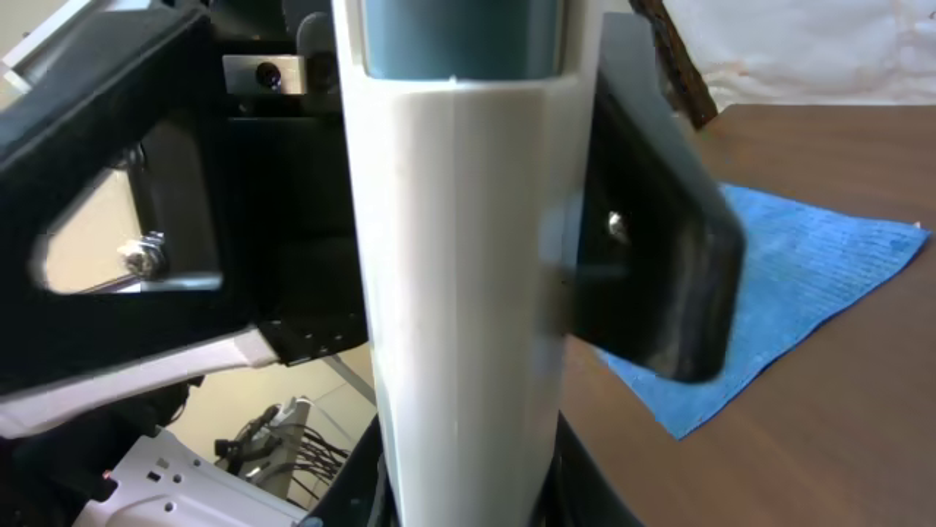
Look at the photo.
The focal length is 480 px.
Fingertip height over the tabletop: 364 millimetres
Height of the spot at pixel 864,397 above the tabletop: 0 millimetres
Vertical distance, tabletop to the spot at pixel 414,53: 421 millimetres
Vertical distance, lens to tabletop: 420 millimetres
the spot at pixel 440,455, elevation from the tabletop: 383 millimetres
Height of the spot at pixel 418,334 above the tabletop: 398 millimetres
